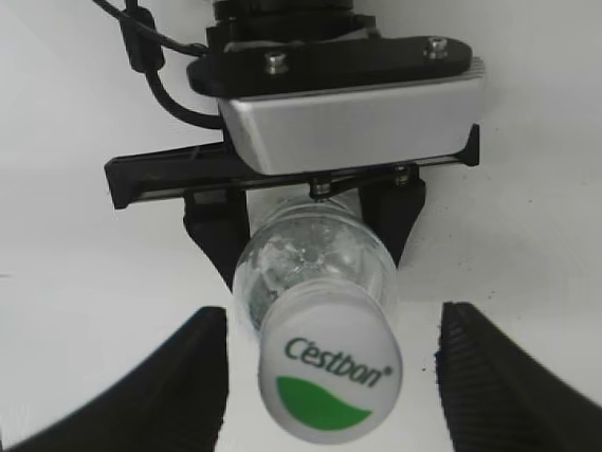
Prompt: fingertips—the white cap seen at 329,379 distance?
Response: 0.6 inches

